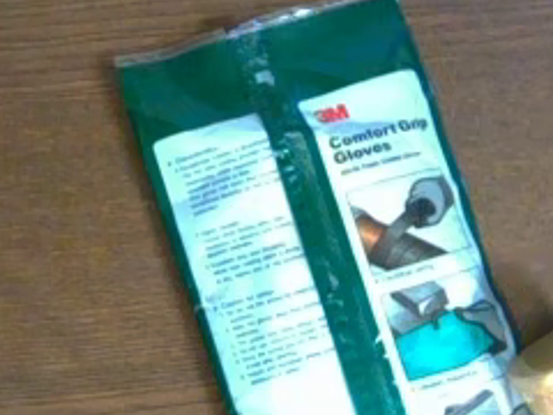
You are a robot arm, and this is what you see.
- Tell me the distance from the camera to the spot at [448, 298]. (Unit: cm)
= 34.8
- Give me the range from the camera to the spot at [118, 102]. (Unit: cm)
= 36.0
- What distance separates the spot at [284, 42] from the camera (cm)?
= 36.8
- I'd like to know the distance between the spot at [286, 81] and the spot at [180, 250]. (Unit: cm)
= 9.4
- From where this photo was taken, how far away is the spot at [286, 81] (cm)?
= 36.1
